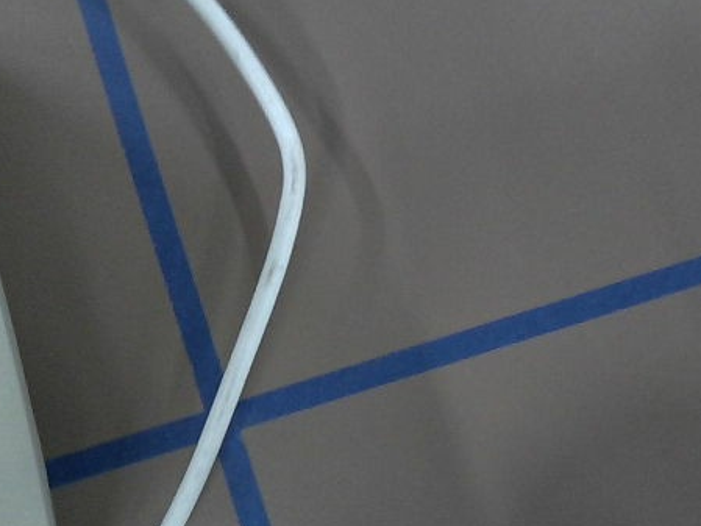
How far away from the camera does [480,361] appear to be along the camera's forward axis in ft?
0.799

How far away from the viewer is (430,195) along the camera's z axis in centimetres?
24.9

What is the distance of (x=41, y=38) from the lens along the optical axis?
0.836 ft

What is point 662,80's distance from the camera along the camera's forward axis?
0.253 metres

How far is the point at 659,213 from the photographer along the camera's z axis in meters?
0.248

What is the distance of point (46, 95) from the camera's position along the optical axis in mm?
253

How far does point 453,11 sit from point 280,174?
8.3 centimetres

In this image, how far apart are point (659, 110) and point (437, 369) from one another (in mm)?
119

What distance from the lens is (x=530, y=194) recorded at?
0.249 meters

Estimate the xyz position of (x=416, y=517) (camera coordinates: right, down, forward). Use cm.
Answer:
(2.2, 8.5, 23.9)

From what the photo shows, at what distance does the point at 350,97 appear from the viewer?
25.2 cm

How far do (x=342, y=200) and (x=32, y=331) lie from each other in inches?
4.46

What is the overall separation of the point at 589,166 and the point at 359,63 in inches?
3.43

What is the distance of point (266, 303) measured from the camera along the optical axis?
0.779ft

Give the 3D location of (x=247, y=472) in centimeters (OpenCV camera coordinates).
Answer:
(-3.4, 7.0, 24.0)

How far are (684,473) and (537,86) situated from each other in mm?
142

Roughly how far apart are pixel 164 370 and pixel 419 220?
10.0 cm

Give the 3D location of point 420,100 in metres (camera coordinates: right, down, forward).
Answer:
(0.024, -0.056, 0.252)
